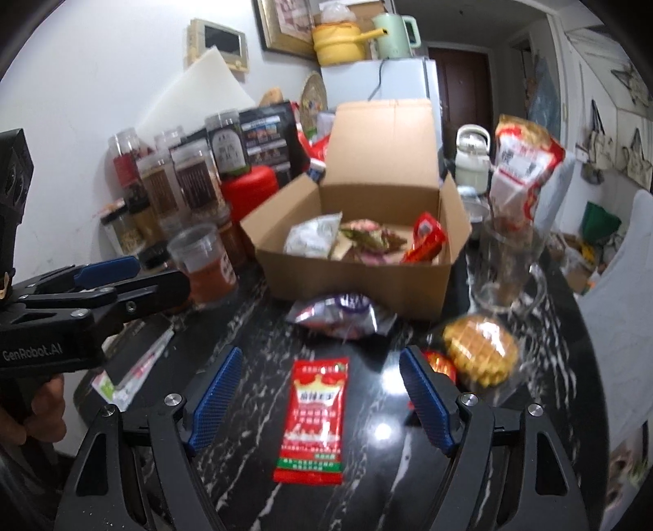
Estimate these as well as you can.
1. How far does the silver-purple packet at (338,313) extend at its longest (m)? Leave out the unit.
0.12
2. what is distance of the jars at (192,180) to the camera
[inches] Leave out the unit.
12
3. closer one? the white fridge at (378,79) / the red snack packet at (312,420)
red snack packet
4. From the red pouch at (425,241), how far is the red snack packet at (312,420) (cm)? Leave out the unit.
24
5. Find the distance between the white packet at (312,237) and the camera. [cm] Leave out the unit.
32
